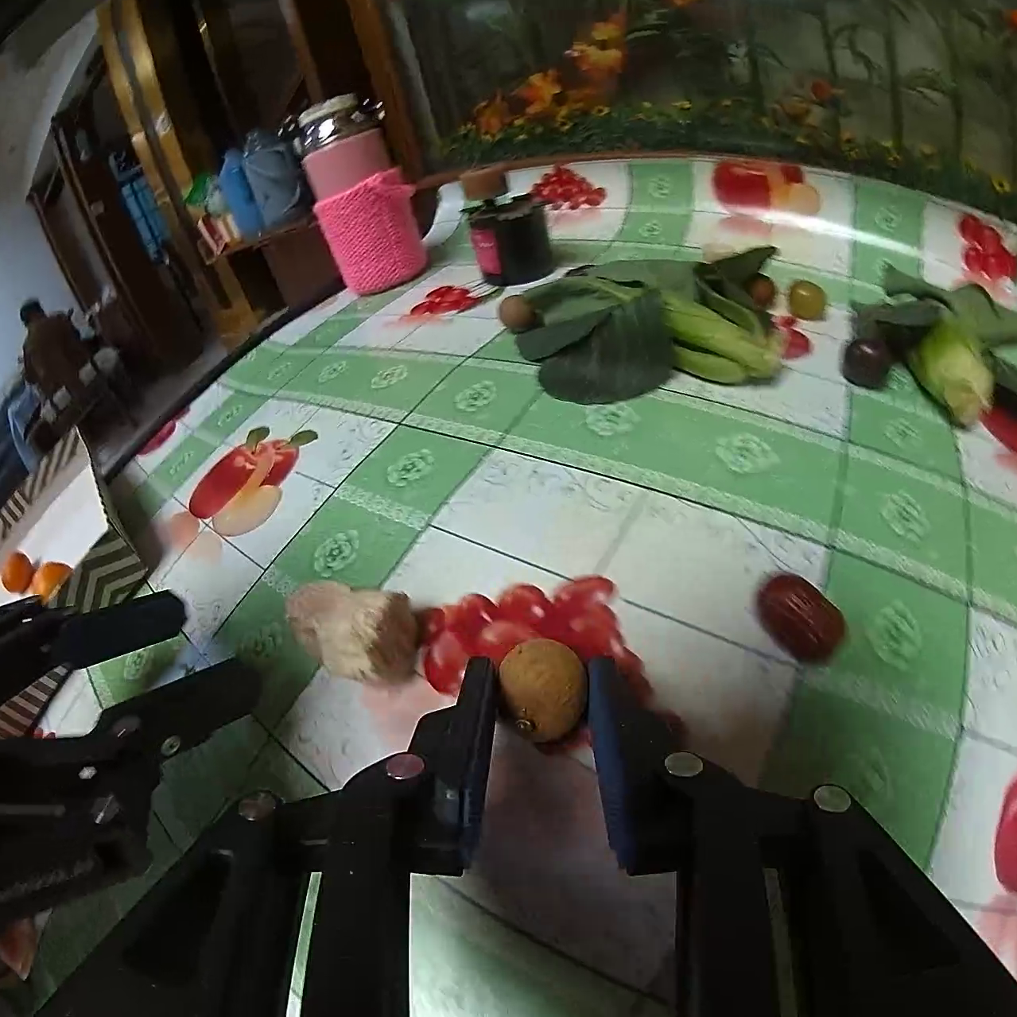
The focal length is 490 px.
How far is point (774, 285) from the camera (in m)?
0.235
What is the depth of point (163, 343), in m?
2.584
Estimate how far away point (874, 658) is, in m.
0.116
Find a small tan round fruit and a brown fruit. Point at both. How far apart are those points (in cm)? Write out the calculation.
Small tan round fruit: pixel (543, 677), depth ≈ 11.1 cm
Brown fruit: pixel (795, 613), depth ≈ 11.6 cm
Difference across the image ≈ 6.8 cm
Depth difference = 11.6 - 11.1 = 0.5 cm
Total distance = sqrt(difference across the image^2 + depth difference^2) = sqrt(6.8^2 + 0.5^2) = 6.8 cm
